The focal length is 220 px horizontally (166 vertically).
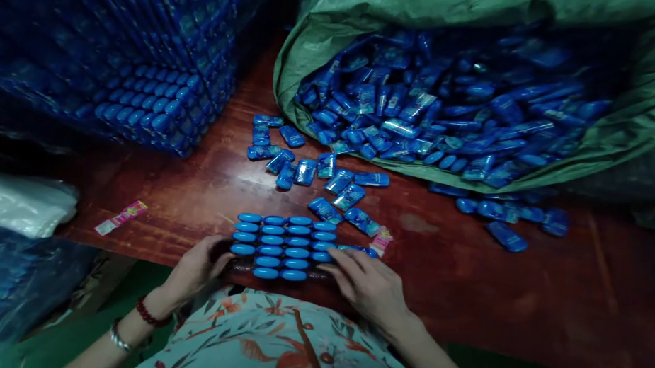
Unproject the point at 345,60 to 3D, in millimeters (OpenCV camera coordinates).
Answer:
(32, -311, 430)

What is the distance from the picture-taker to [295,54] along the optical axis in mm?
356

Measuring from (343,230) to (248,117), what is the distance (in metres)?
0.39

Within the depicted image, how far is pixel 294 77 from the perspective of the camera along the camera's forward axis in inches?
15.06

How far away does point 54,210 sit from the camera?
0.28m

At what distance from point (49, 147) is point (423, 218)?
72.6cm

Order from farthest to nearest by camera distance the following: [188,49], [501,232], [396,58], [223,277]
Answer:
[501,232] > [396,58] > [223,277] > [188,49]

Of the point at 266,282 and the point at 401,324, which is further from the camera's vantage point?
the point at 266,282

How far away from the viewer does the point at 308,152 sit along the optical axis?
1.608 ft

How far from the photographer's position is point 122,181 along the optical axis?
36.7cm

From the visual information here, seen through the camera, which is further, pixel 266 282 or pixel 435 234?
pixel 435 234

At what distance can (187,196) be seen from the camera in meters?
0.38

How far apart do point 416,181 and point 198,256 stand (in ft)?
1.46

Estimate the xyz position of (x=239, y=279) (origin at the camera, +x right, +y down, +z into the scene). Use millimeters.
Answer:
(-149, 216, 362)

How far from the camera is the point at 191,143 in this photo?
400 mm

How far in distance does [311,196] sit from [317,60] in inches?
12.37

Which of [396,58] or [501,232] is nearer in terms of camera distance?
[396,58]

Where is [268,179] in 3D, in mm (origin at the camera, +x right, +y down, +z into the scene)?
(-123, -11, 446)

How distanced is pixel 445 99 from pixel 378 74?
14.3 cm

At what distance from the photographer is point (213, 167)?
16.51 inches

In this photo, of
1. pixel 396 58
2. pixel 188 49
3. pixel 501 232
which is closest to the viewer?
pixel 188 49

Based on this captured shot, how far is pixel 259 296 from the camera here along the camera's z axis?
318mm

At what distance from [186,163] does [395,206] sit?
0.44 metres
